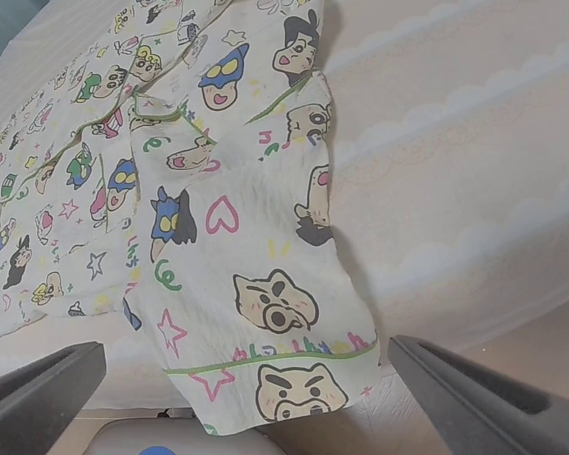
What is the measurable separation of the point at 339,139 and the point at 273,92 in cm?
6.1

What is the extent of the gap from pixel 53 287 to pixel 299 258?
24.1 centimetres

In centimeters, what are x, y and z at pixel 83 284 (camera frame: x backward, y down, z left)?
(-22.4, 5.1, 16.4)

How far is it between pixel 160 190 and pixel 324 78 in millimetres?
138

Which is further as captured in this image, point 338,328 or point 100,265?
point 100,265

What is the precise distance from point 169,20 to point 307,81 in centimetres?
24.0

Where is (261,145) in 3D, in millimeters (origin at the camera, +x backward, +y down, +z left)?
(-188, -50, 13)

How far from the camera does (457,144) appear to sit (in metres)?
0.16

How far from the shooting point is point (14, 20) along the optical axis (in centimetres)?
102.0

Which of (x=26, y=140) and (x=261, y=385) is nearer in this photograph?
(x=261, y=385)

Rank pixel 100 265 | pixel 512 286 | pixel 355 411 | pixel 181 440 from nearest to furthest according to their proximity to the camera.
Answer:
pixel 512 286, pixel 100 265, pixel 181 440, pixel 355 411

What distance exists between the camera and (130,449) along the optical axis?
0.35m

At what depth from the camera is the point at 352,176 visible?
17.8 cm

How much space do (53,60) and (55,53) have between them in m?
0.04

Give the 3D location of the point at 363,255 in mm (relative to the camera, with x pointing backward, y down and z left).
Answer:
(-163, 15, -42)

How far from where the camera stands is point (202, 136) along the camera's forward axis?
0.23 meters

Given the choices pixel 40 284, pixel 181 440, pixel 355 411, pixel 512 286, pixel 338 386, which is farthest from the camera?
pixel 355 411

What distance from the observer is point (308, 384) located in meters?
0.16

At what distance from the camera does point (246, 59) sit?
0.20 meters

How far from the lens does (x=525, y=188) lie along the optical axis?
0.14 metres

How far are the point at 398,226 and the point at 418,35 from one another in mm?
140

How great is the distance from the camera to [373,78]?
0.19 metres

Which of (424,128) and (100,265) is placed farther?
(100,265)
